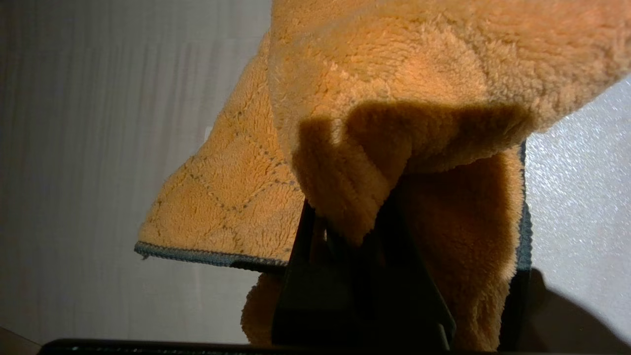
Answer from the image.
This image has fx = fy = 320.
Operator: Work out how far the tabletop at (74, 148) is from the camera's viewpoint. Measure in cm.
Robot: ~21.7 cm
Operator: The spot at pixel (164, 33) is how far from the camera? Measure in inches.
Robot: ~7.3 in
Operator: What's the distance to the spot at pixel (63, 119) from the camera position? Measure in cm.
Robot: ~22.0 cm
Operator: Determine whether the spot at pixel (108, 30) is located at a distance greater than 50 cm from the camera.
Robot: no
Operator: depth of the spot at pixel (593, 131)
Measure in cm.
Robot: ~12.1 cm
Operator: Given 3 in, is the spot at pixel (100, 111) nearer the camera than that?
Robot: no
